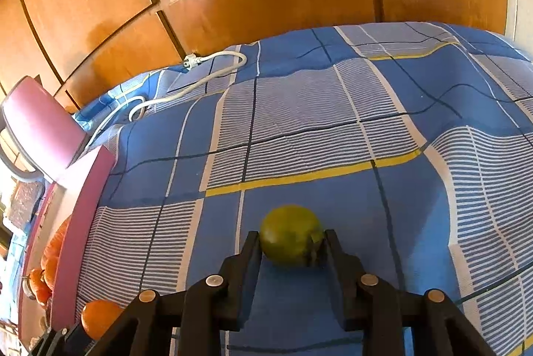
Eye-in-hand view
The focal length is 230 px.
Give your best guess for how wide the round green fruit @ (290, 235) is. 3.1 centimeters, roughly.
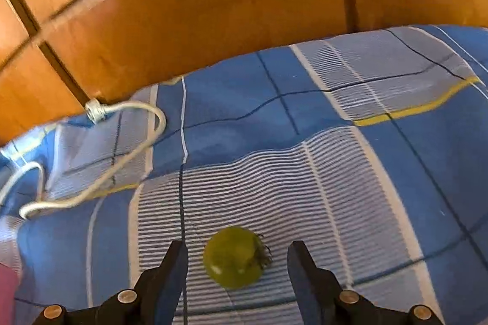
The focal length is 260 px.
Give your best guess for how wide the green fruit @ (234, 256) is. 3.3 centimeters, roughly.
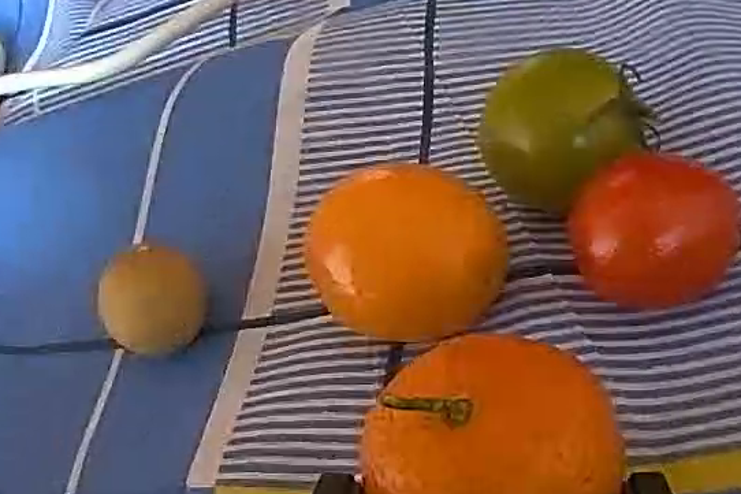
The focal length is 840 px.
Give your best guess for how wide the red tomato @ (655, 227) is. 3.0 centimeters, roughly.
